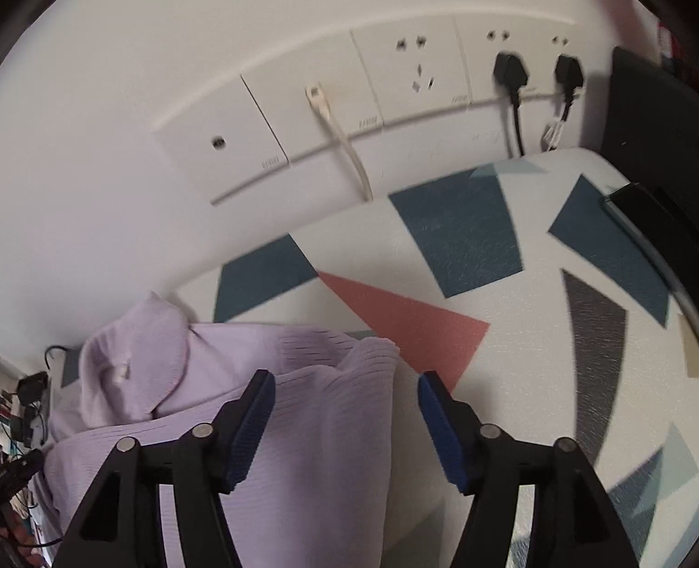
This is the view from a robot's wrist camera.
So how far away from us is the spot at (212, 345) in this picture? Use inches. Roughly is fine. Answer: 8 inches
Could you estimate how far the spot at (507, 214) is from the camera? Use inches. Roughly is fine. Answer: 7 inches
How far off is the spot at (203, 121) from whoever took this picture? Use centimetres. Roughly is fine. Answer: 16 centimetres
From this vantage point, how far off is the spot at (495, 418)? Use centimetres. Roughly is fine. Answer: 12 centimetres
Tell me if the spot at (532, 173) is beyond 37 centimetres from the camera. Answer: no
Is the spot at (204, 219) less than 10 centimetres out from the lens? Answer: no
